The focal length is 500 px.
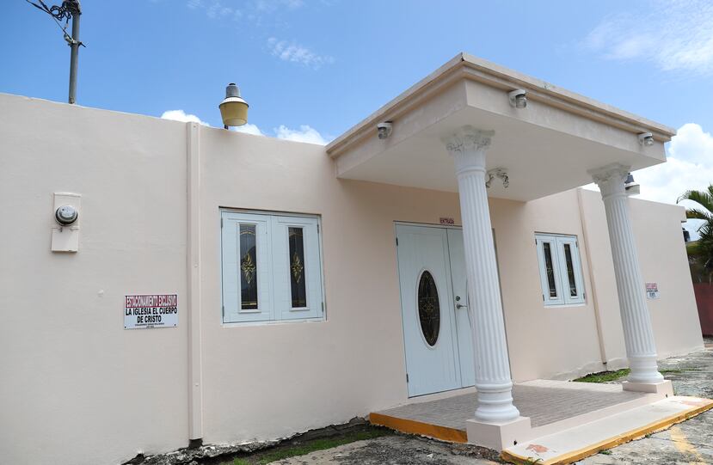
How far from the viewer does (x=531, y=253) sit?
8.67 metres

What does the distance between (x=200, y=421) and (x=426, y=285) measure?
359cm

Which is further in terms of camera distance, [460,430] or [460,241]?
[460,241]

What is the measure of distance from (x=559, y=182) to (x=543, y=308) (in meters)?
2.29

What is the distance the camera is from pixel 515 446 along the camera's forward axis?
455cm

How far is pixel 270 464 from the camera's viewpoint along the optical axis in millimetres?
4902

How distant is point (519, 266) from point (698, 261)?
12810mm

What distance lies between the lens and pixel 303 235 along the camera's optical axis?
624 cm

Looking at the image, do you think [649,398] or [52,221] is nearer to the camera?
[52,221]

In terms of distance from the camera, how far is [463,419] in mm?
5492

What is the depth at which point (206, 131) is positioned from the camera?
5711 mm

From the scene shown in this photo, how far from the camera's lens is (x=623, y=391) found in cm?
659

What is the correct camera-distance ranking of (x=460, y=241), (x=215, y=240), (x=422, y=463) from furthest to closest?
1. (x=460, y=241)
2. (x=215, y=240)
3. (x=422, y=463)

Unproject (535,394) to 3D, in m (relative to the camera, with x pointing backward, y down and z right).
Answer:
(-6.64, 2.16, 2.38)

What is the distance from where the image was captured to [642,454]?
4465mm

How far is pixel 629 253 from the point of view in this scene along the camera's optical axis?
271 inches

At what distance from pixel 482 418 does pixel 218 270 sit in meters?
3.13

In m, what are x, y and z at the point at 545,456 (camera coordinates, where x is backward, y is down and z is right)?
(-4.30, 1.93, 1.63)

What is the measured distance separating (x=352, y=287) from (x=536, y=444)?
281 centimetres

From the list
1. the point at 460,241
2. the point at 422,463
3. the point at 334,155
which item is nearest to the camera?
the point at 422,463

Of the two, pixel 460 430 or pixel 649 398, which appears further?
pixel 649 398

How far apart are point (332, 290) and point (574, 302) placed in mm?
5277

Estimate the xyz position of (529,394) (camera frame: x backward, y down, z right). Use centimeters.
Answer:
(-675, 219, 234)
